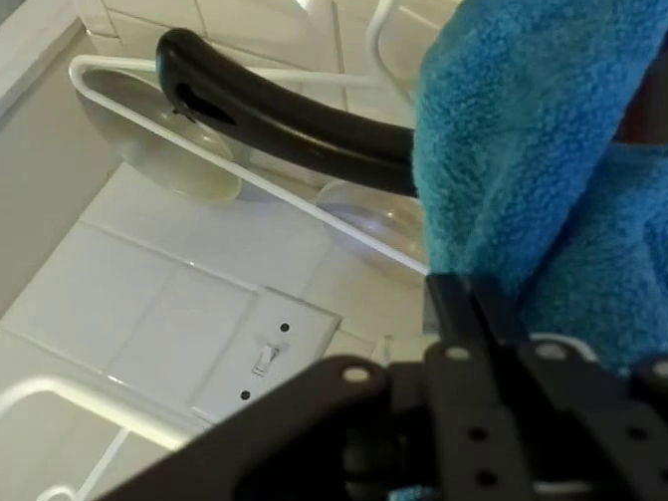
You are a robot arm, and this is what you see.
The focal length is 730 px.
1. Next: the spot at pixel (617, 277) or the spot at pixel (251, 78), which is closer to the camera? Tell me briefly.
Going with the spot at pixel (617, 277).
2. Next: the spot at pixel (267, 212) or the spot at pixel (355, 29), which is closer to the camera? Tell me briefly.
Going with the spot at pixel (355, 29).
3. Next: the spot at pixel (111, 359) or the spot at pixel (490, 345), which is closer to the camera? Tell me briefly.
Going with the spot at pixel (490, 345).
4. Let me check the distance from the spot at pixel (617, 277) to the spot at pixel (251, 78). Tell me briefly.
Roughly 17.8 cm.
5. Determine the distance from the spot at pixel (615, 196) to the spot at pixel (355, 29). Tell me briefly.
Straight line: 34.0 cm.
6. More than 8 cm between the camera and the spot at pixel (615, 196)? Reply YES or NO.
YES.
